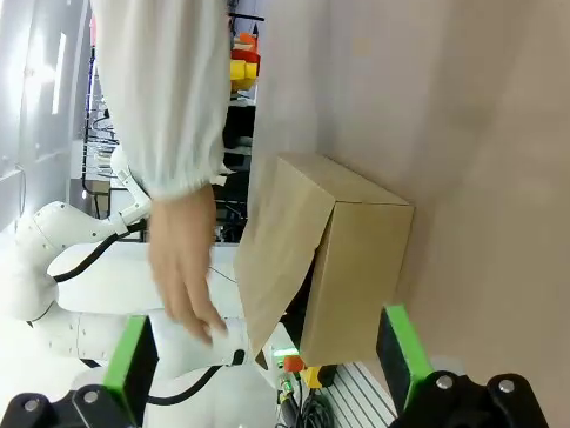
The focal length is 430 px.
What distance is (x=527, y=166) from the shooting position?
0.262 m

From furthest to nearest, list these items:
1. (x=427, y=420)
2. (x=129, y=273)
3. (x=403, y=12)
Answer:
(x=129, y=273)
(x=403, y=12)
(x=427, y=420)

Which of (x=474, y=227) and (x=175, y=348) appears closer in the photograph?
(x=474, y=227)

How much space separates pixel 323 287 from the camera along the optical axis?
1.270ft

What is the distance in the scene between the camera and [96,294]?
1828 millimetres

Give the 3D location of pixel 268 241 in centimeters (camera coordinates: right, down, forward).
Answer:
(-2.0, 3.4, 52.2)

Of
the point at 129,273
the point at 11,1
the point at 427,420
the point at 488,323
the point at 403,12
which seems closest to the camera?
the point at 427,420

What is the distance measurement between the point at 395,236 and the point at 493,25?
0.684 feet

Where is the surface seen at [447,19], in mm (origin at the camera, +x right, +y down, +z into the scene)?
(150, -175, 340)

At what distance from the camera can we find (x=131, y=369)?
107 mm

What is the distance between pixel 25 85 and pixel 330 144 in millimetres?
4093

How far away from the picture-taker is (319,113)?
2.098 ft

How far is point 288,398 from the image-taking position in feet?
3.377

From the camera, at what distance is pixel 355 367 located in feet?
2.492

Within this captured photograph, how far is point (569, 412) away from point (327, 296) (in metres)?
0.240

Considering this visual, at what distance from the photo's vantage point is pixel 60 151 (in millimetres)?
5270

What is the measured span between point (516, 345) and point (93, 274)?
74.67 inches

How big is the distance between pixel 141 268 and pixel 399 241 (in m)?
1.702

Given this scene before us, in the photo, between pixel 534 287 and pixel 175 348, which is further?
pixel 175 348

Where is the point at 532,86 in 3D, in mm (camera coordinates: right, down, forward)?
(174, -86, 252)

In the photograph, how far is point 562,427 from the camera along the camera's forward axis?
0.205 metres

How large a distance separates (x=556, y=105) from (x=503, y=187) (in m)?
0.074

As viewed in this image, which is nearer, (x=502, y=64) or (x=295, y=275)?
(x=502, y=64)
